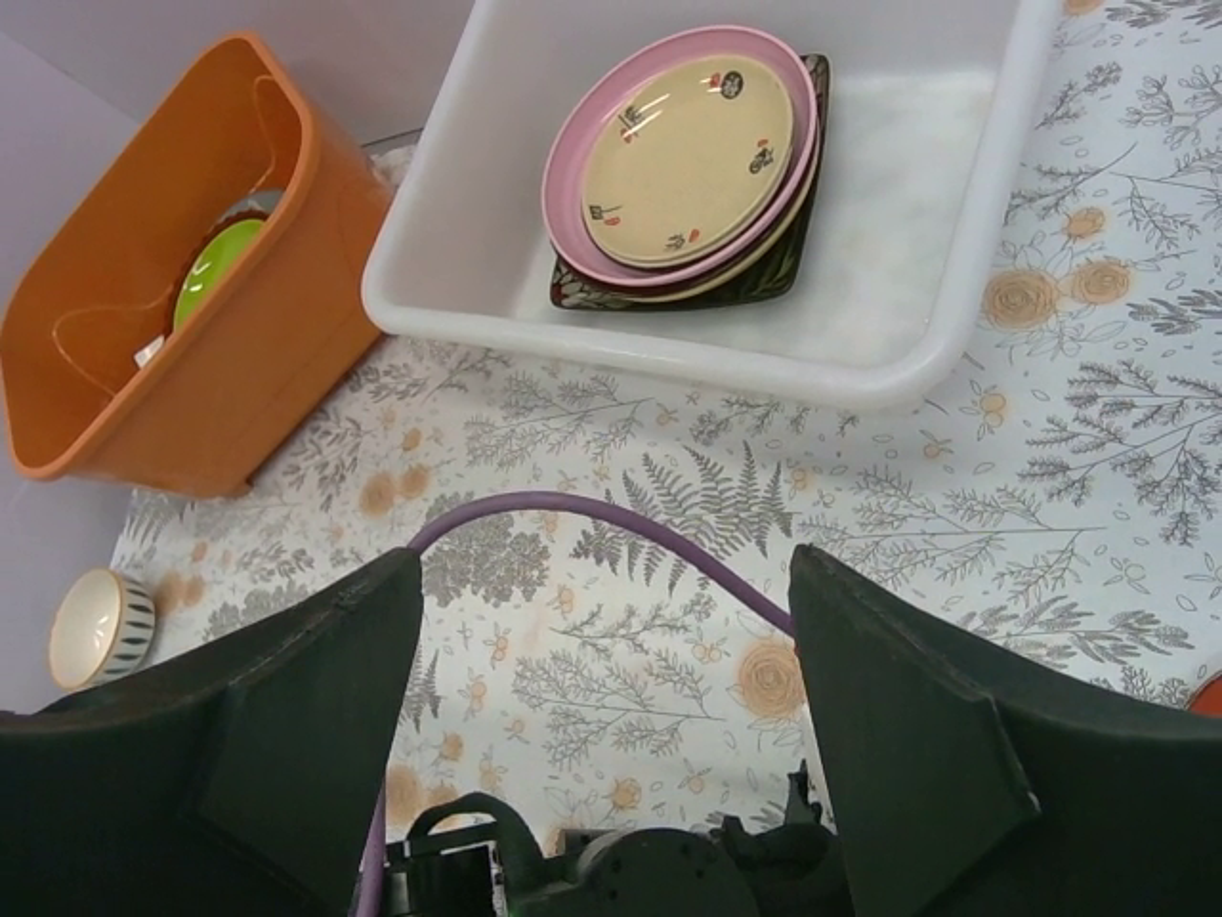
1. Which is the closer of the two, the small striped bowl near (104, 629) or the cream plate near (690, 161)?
the cream plate
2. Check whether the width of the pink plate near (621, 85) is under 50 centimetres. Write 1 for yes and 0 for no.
1
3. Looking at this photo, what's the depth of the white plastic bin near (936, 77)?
about 49.4 centimetres
